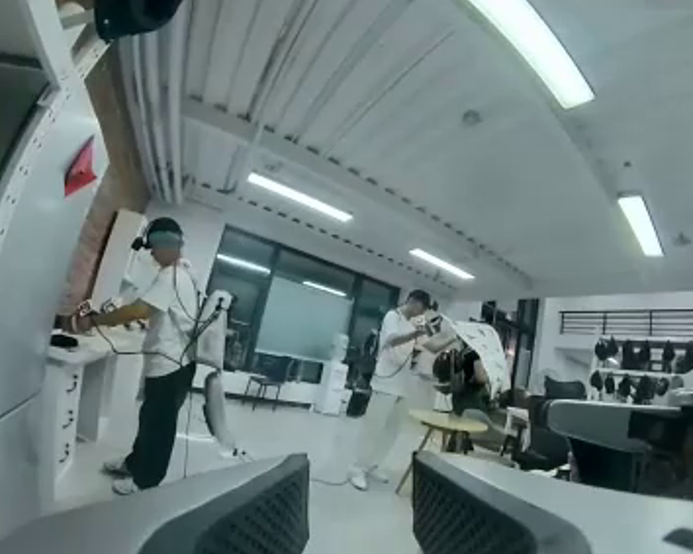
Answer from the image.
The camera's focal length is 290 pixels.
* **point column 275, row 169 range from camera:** 131 in
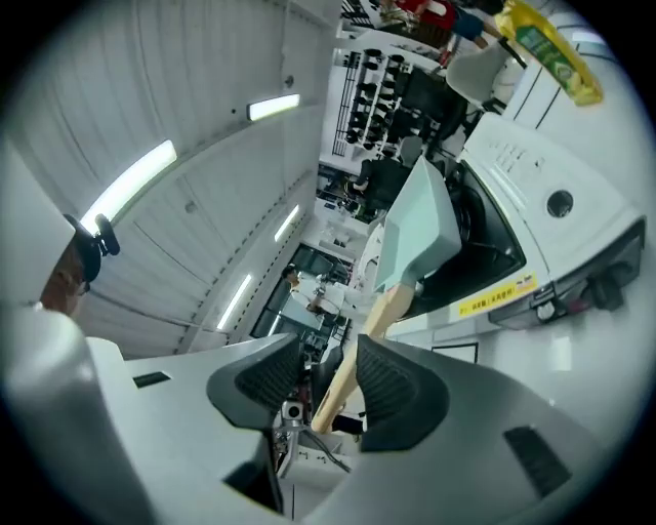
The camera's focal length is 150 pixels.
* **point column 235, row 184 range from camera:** 78 in
